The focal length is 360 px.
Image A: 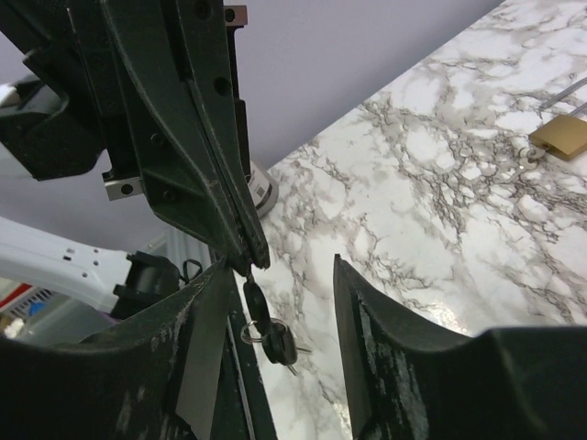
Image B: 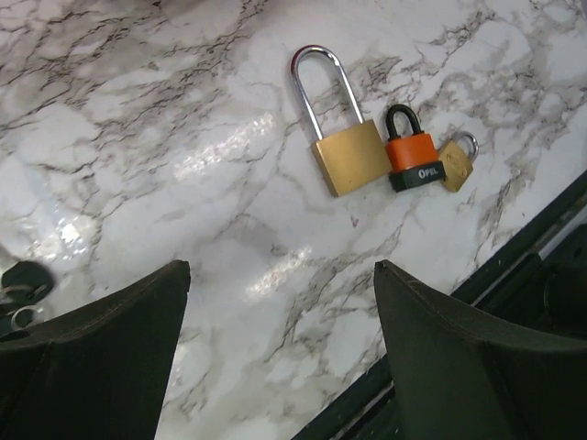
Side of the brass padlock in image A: right.
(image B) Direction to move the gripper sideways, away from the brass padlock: left.
